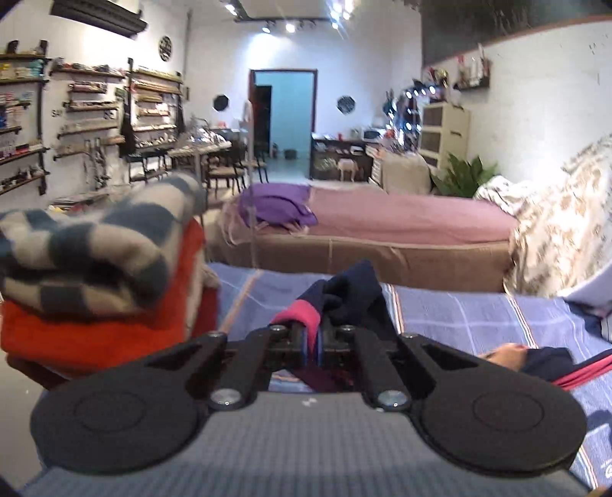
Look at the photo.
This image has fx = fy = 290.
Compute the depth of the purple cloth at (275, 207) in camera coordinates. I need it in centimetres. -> 101.7 centimetres
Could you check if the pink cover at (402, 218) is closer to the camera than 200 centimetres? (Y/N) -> Y
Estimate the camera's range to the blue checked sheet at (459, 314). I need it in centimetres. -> 53.3 centimetres
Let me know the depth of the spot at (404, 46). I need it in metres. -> 3.454 metres
